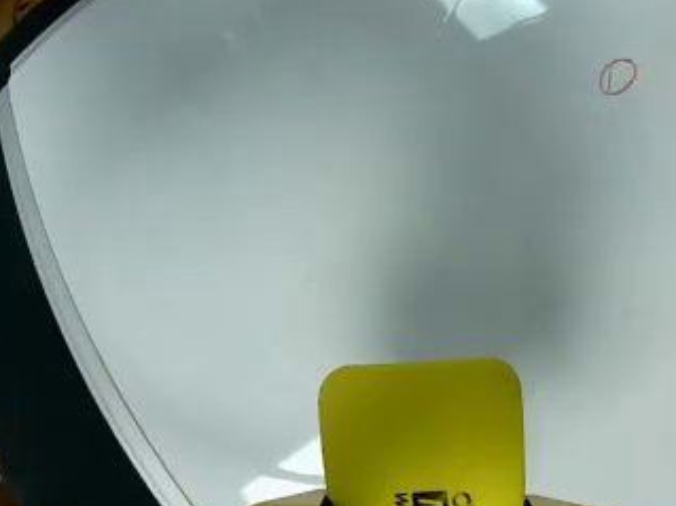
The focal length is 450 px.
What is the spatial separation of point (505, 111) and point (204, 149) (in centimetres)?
16.4

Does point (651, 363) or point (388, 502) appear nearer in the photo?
point (388, 502)

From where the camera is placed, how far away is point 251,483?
0.650 feet

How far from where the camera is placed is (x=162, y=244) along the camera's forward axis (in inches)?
9.01

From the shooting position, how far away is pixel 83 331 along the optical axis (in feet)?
0.741

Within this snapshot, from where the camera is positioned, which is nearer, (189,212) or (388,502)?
(388,502)

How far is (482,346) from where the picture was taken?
19.9 cm

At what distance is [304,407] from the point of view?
0.203 meters

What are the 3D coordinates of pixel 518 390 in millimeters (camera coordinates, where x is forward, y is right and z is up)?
(91, 40, -31)

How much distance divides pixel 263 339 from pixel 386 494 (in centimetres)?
13.2

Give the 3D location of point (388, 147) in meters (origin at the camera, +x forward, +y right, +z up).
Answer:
(0.224, 0.025, 0.054)

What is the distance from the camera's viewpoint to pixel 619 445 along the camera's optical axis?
17.9cm

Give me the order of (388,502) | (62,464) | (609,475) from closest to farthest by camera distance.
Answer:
1. (388,502)
2. (609,475)
3. (62,464)

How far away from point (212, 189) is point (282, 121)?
5.1cm

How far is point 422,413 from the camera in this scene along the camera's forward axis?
0.094m

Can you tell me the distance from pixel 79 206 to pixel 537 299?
266 mm

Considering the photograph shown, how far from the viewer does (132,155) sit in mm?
244
